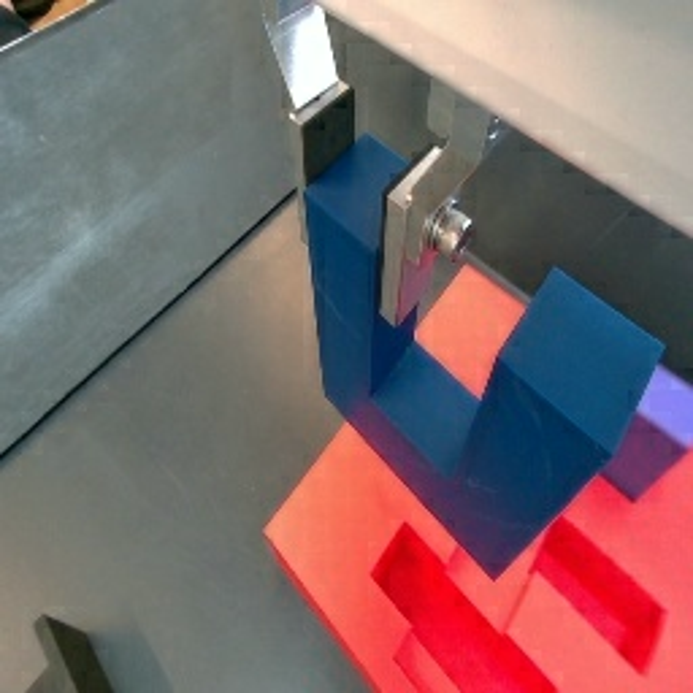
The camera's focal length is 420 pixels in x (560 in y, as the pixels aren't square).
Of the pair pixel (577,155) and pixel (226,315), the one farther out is pixel (226,315).
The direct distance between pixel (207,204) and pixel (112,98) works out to 11.0 cm.
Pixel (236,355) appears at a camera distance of 39.2 cm.
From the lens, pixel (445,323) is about 33.3 cm away.
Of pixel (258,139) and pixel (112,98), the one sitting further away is pixel (258,139).
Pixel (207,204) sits 43.7 cm from the camera.
